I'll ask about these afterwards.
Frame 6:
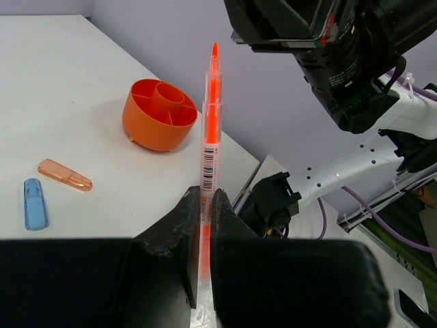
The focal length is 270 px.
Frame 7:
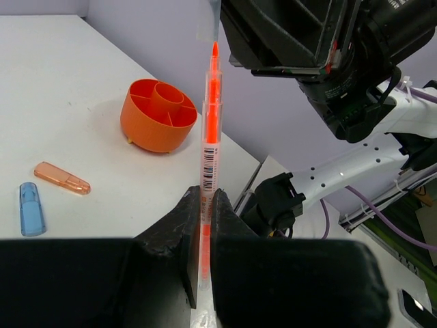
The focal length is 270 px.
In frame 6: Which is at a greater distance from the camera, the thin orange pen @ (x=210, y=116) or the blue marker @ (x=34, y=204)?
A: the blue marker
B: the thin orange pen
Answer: A
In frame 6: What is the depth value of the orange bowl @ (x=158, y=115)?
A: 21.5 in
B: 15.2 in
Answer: A
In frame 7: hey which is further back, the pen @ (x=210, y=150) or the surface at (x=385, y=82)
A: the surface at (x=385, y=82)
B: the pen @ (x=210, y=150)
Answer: A
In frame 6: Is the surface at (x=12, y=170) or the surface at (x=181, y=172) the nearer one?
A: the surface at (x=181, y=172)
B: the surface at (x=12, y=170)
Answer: B
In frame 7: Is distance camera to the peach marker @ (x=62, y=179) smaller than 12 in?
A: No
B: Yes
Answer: A
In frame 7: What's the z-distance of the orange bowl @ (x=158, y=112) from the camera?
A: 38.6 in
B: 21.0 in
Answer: B
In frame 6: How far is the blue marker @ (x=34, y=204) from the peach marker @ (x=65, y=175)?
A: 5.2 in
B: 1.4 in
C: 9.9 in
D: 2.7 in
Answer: D
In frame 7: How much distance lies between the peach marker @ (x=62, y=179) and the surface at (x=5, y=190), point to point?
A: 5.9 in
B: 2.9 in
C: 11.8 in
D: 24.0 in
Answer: B
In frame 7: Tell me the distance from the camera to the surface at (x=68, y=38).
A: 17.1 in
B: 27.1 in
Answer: B
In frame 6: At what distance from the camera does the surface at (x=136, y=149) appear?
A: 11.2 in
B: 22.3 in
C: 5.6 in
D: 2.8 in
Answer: B
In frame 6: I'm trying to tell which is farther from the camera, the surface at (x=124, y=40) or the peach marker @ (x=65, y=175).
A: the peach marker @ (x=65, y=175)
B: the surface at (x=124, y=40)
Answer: B
